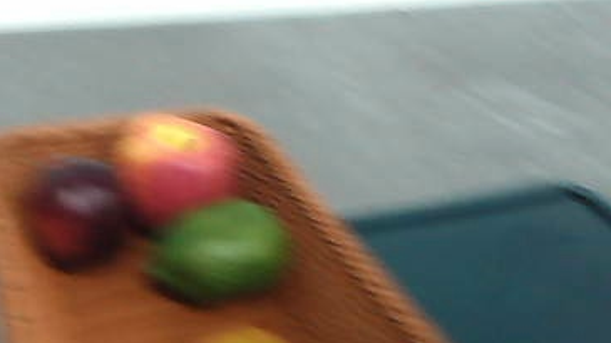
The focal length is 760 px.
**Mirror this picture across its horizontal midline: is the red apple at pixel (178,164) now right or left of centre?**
left

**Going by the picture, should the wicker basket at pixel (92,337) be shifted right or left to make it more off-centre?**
left

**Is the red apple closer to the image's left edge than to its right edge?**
yes

